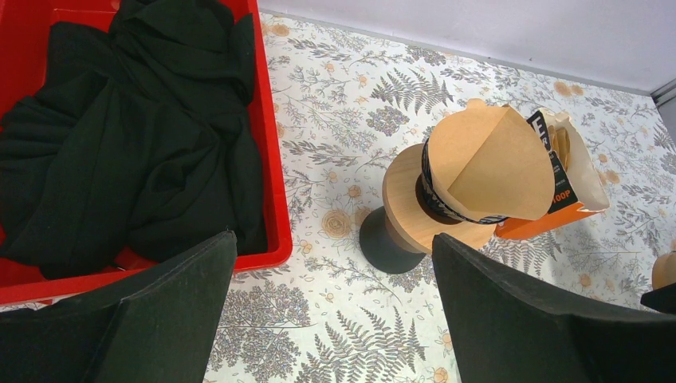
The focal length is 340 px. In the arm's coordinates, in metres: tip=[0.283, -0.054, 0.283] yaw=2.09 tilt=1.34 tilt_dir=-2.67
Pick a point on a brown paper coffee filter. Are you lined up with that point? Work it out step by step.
Brown paper coffee filter: pixel (489, 157)
Where the gripper would land if lowered straight down: (281, 317)
Gap right in the picture ~ 0.158 m
Gap up in the picture ~ 0.118 m
Picture right, in the arm's axes = (cos(yaw), sin(yaw)) = (cos(2.09), sin(2.09)) = (-0.496, 0.868)
Picture up, in the arm's axes = (-sin(yaw), cos(yaw)) = (-0.868, -0.496)
Move = gap right * picture right + gap up * picture up = 0.158 * (-0.496, 0.868) + 0.118 * (-0.868, -0.496) = (-0.181, 0.079) m
New position = tip + move = (0.283, -0.054) + (-0.181, 0.079) = (0.102, 0.025) m
Length of the move = sqrt((-0.181)**2 + 0.079**2) = 0.197 m
Lined up (within 0.02 m)? 0.197 >= 0.02, so no
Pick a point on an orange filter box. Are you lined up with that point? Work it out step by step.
Orange filter box: pixel (580, 201)
Where the gripper would land if lowered straight down: (281, 317)
Gap right in the picture ~ 0.318 m
Gap up in the picture ~ 0.120 m
Picture right, in the arm's axes = (cos(yaw), sin(yaw)) = (cos(2.09), sin(2.09)) = (-0.496, 0.868)
Picture up, in the arm's axes = (-sin(yaw), cos(yaw)) = (-0.868, -0.496)
Move = gap right * picture right + gap up * picture up = 0.318 * (-0.496, 0.868) + 0.120 * (-0.868, -0.496) = (-0.262, 0.217) m
New position = tip + move = (0.283, -0.054) + (-0.262, 0.217) = (0.021, 0.163) m
Length of the move = sqrt((-0.262)**2 + 0.217**2) = 0.340 m
Lined up (within 0.02 m)? 0.340 >= 0.02, so no
